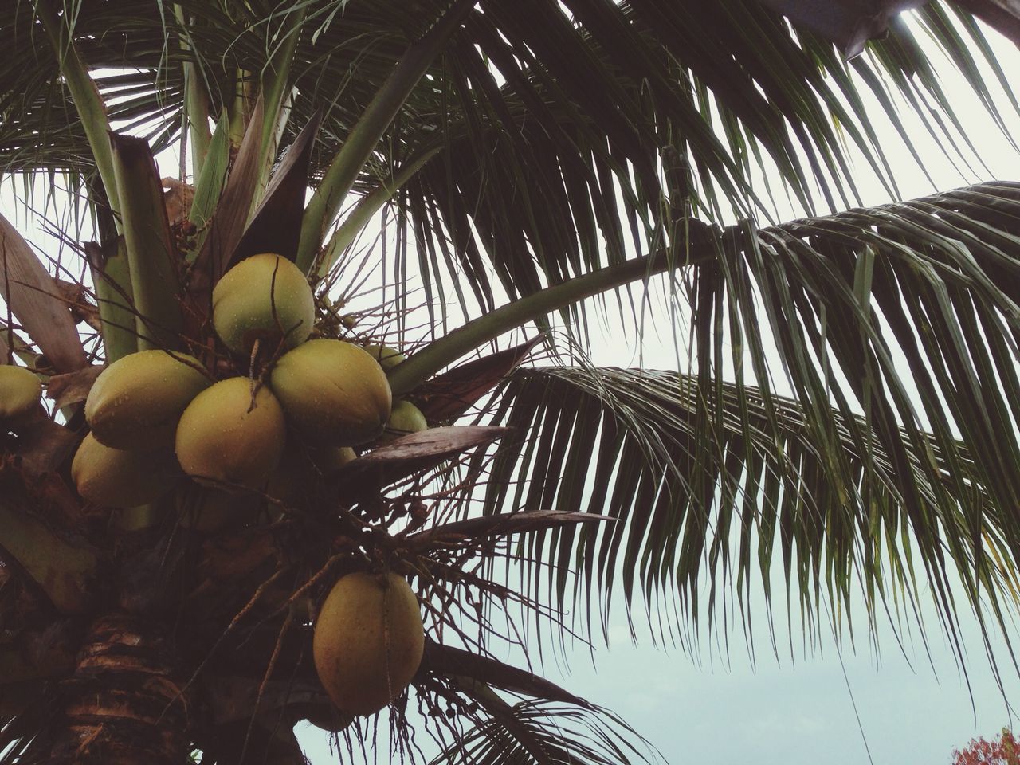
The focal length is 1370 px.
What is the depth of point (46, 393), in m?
2.551
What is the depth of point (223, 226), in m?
2.627
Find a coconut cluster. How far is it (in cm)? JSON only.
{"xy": [265, 453], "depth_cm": 221.8}
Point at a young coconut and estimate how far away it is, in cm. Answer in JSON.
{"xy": [367, 641], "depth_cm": 226.0}
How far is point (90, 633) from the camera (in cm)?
246.0
